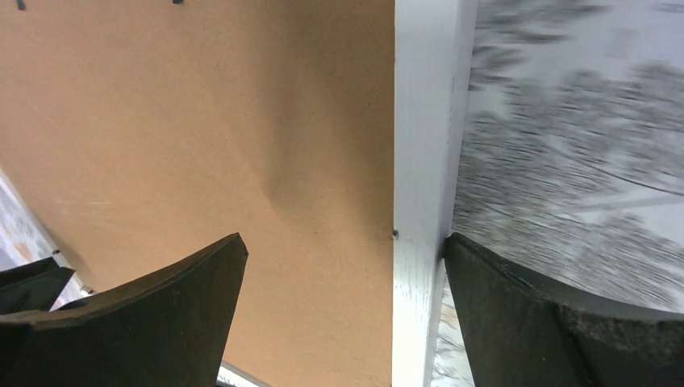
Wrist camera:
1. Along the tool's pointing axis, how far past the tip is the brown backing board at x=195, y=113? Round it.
Something like 3 in.
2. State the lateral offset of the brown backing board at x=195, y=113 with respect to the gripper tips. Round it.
About 3 in left.
